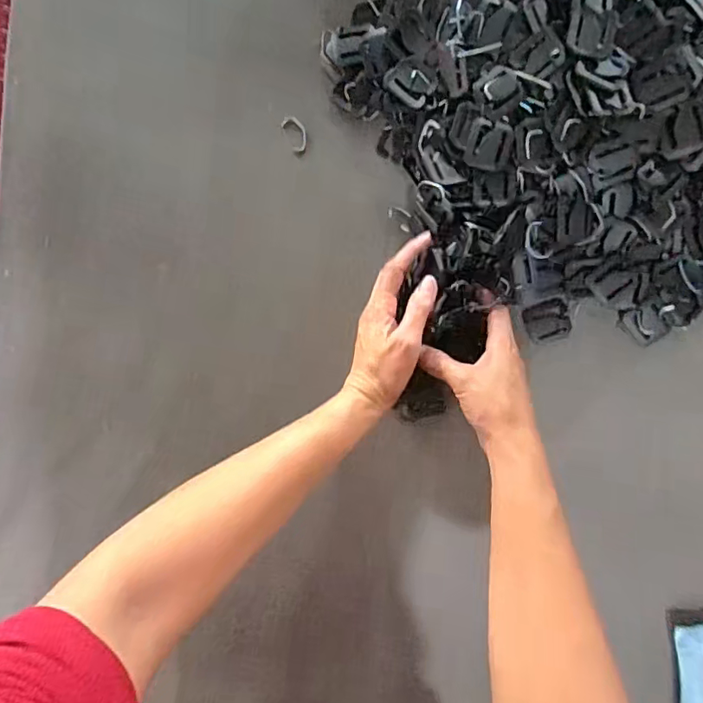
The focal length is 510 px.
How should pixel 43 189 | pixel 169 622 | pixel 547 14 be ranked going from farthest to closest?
pixel 43 189
pixel 547 14
pixel 169 622

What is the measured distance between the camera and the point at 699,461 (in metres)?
0.46

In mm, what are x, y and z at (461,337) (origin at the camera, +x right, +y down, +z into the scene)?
(97, -13, 443)

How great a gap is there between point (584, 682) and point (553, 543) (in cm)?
7.2

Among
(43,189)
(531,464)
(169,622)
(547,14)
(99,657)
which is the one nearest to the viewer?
(99,657)

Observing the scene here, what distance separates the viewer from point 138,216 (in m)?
0.47

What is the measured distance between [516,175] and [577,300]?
12.6 cm

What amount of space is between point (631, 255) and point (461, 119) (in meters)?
0.19

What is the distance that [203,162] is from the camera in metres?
0.47

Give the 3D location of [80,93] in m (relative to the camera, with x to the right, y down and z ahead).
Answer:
(-0.233, -0.222, 0.440)

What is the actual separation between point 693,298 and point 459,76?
0.28 meters

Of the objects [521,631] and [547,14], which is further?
[547,14]

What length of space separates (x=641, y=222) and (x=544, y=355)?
13.8cm

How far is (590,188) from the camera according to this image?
0.42 meters

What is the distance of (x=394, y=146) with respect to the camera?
1.487ft

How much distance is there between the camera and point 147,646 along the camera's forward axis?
0.881 feet

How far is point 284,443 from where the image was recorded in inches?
13.71

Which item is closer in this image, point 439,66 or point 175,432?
point 439,66

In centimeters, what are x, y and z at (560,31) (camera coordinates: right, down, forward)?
(16.7, -25.5, 39.9)

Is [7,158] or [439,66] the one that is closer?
[439,66]

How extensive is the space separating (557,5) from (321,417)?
378 millimetres

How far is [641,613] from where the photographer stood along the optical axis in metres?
0.48

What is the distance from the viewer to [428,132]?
42.0cm
